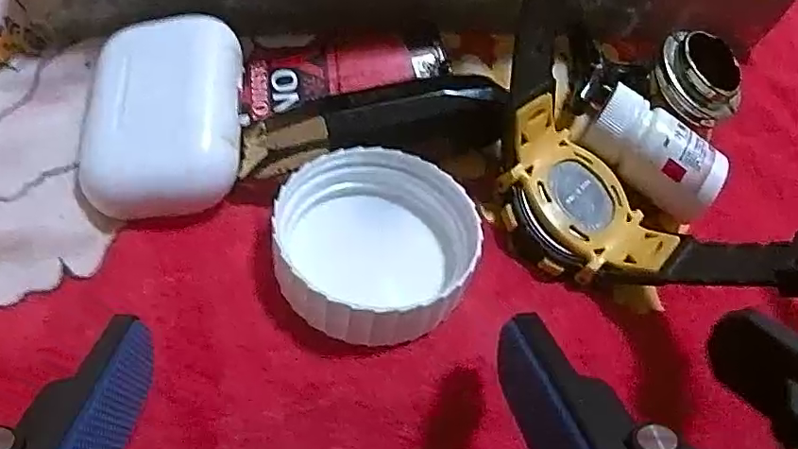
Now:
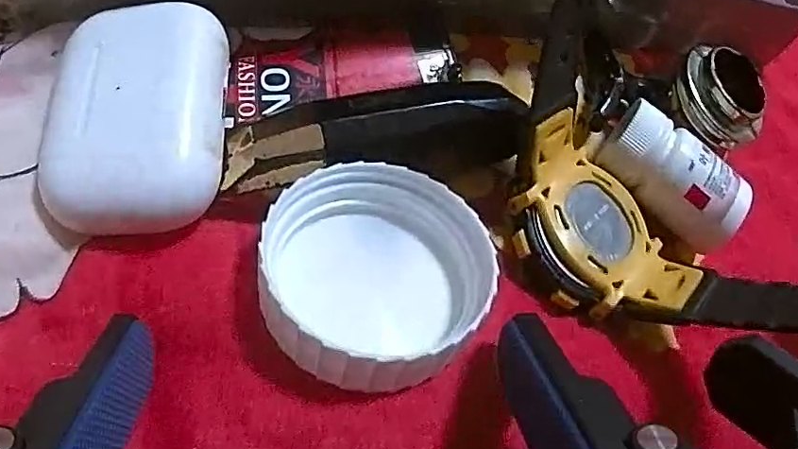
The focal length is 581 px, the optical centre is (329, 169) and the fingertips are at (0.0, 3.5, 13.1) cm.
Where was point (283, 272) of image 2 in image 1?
[294, 243]
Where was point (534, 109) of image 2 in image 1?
[514, 94]
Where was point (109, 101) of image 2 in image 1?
[138, 104]
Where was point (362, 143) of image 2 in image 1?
[362, 132]
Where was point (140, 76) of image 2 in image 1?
[165, 81]
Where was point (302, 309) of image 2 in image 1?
[311, 273]
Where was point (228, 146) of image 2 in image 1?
[244, 139]
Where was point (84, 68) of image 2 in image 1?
[115, 76]
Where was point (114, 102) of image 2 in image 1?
[143, 104]
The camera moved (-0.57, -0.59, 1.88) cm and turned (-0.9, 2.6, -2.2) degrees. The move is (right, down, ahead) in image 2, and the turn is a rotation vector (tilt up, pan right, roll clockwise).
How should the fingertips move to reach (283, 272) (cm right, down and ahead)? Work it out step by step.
Match in image 1: (294, 243)
Lens distortion: small
Without the rotation = (294, 243) rotated by (0.9, -2.6, 2.2) degrees = (265, 232)
Shift in y = 232 - 272 = -40 px
Pixels from centre = 232 - 169 = 63 px
Depth = (focal length · move down - pixels from centre · move ahead) / shift = (581 · (-0.59) - 63 · 1.88) / (-40) = (-342.79 - 118.44) / (-40) = -461.23 / (-40) = 11.5 cm
Right of the camera = (x - centre x) · depth / focal length = (283 - 329) · 11.5 / 581 = -0.9 cm
Down from the camera = (y - centre y) · depth / focal length = (272 - 169) · 11.5 / 581 = 2.0 cm
Offset = (right, down, depth) - fingertips = (-0.9, 2.0, 11.5) - (0.0, 3.5, 13.1) = (-0.9, -1.5, -1.6) cm
Between the fingers? maybe
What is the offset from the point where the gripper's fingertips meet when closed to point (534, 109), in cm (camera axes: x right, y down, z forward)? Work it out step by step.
Match in image 1: (514, 94)
Lens distortion: small
Without the rotation = (514, 94) rotated by (0.9, -2.6, 2.2) degrees = (489, 92)
Shift in x = 489 - 534 = -45 px
Pixels from centre = 489 - 329 = 160 px
Depth = (focal length · move right - pixels from centre · move ahead) / shift = (581 · (-0.57) - 160 · 1.88) / (-45) = (-331.17 - 300.8) / (-45) = -631.97 / (-45) = 14.0 cm
Right of the camera ≈ 5.2 cm
Down from the camera ≈ -1.5 cm
Offset = (right, down, depth) - fingertips = (5.2, -1.5, 14.0) - (0.0, 3.5, 13.1) = (5.2, -5.0, 0.9) cm
Between the fingers? no
